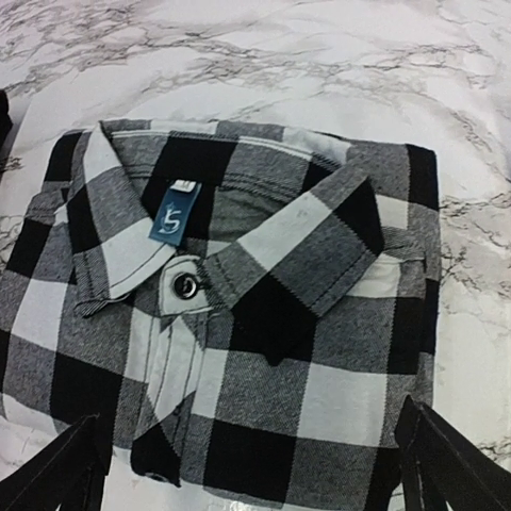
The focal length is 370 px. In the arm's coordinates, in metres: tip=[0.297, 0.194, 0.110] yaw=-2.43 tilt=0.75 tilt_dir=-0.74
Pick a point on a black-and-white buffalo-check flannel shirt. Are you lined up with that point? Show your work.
Black-and-white buffalo-check flannel shirt: pixel (257, 391)
Where the gripper would land if lowered vertically: (259, 409)
Gap right in the picture ≈ -0.001 m
Gap up in the picture ≈ 0.008 m
Picture right, in the arm's axes = (cos(yaw), sin(yaw)) = (cos(-2.43), sin(-2.43)) = (-0.757, -0.653)
Picture up, in the arm's axes = (-sin(yaw), cos(yaw)) = (0.653, -0.757)
Move = gap right × picture right + gap up × picture up = -0.001 × (-0.757, -0.653) + 0.008 × (0.653, -0.757) = (0.006, -0.005) m
Goal = tip + move = (0.297, 0.194) + (0.006, -0.005) = (0.303, 0.189) m
Length of the move = √(0.006² + (-0.005)²) = 0.008 m
Lined up (within 0.02 m)? 0.008 < 0.02, so yes
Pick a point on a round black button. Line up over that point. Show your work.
Round black button: pixel (185, 286)
Where the gripper would land if lowered vertically: (259, 409)
Gap right in the picture ≈ -0.033 m
Gap up in the picture ≈ 0.056 m
Picture right, in the arm's axes = (cos(yaw), sin(yaw)) = (cos(-2.43), sin(-2.43)) = (-0.757, -0.653)
Picture up, in the arm's axes = (-sin(yaw), cos(yaw)) = (0.653, -0.757)
Move = gap right × picture right + gap up × picture up = -0.033 × (-0.757, -0.653) + 0.056 × (0.653, -0.757) = (0.062, -0.021) m
Goal = tip + move = (0.297, 0.194) + (0.062, -0.021) = (0.359, 0.173) m
Length of the move = √(0.062² + (-0.021)²) = 0.065 m
Already lined up (within 0.02 m)? 0.065 ≥ 0.02, so no
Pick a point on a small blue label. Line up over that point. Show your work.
Small blue label: pixel (174, 212)
Where the gripper would land if lowered vertically: (259, 409)
Gap right in the picture ≈ -0.039 m
Gap up in the picture ≈ 0.091 m
Picture right, in the arm's axes = (cos(yaw), sin(yaw)) = (cos(-2.43), sin(-2.43)) = (-0.757, -0.653)
Picture up, in the arm's axes = (-sin(yaw), cos(yaw)) = (0.653, -0.757)
Move = gap right × picture right + gap up × picture up = -0.039 × (-0.757, -0.653) + 0.091 × (0.653, -0.757) = (0.089, -0.043) m
Goal = tip + move = (0.297, 0.194) + (0.089, -0.043) = (0.386, 0.151) m
Length of the move = √(0.089² + (-0.043)²) = 0.099 m
Already lined up (within 0.02 m)? 0.099 ≥ 0.02, so no
